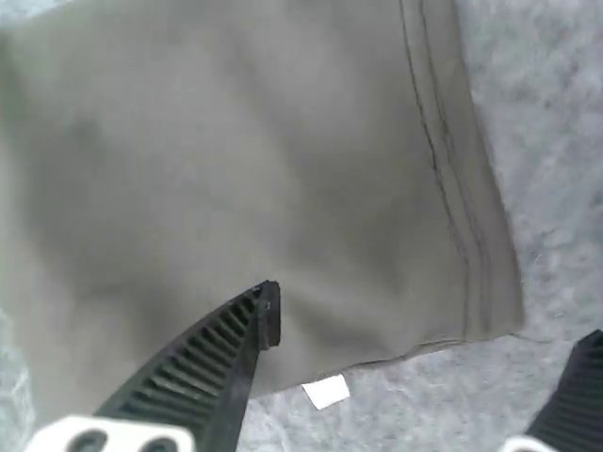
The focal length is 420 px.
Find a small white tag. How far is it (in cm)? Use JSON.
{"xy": [325, 391], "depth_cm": 17.2}
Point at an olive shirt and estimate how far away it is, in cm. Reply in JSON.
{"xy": [235, 169], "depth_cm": 16.6}
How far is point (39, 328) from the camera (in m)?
0.181
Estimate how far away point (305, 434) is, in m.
0.176
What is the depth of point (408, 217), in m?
0.161
